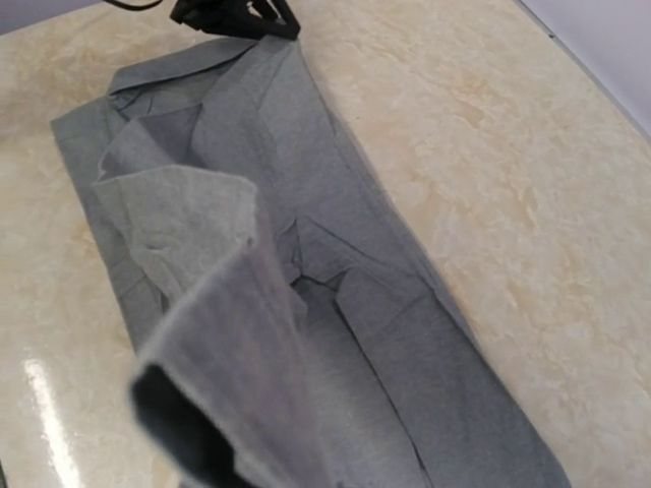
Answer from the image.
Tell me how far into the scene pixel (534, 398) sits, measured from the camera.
38.5 cm.
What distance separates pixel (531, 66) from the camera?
56.9 cm.
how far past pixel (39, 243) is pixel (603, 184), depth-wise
8.6 cm.
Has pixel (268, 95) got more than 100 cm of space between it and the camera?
No.
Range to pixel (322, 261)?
42.2 cm.
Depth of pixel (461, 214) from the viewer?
46.0 cm.
